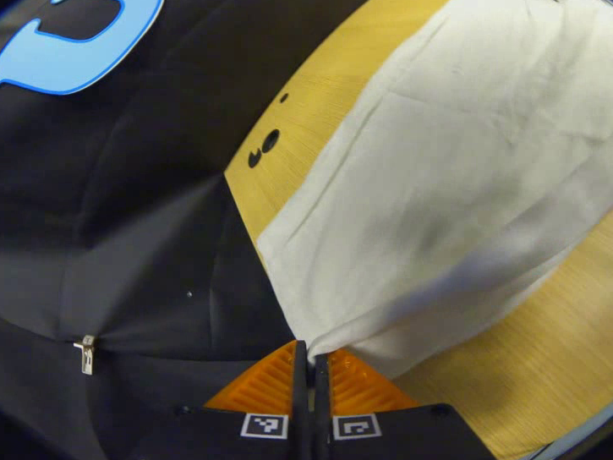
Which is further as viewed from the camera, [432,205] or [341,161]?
[341,161]

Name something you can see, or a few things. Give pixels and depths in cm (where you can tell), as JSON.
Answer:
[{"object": "black cloth wall", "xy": [112, 192], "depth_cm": 44.4}, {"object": "light wooden bench", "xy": [586, 327]}, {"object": "white cloth trousers", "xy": [451, 167], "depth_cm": 19.5}]

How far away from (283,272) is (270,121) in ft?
1.290

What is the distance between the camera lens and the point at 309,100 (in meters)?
0.444

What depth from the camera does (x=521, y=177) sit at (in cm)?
14.6

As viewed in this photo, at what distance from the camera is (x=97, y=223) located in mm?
451

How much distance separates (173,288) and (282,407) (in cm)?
53.8

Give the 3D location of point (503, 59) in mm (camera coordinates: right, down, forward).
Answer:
(195, -192, 161)

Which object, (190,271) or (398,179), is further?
(190,271)

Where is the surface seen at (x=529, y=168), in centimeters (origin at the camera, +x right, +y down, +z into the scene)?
(16.1, -4.9, 14.1)

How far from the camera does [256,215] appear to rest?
0.425 metres

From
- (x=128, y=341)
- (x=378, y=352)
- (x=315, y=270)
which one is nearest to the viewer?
(x=378, y=352)

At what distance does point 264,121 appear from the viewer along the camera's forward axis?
0.563 m

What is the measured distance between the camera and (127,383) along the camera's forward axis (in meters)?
0.391

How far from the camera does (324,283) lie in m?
0.264

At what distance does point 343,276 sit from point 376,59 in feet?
1.220

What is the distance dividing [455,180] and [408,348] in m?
0.147

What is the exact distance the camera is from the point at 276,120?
0.516 meters
